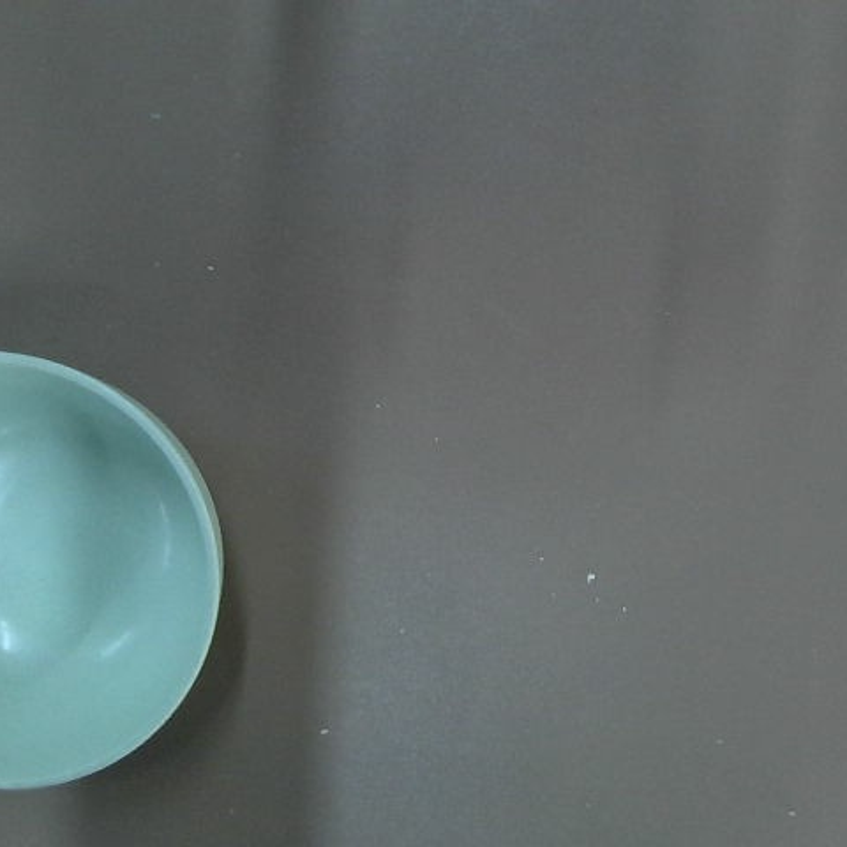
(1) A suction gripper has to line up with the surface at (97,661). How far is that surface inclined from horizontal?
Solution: 46 degrees
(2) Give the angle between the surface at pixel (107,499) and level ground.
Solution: 7 degrees
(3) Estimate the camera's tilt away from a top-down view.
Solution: 6 degrees
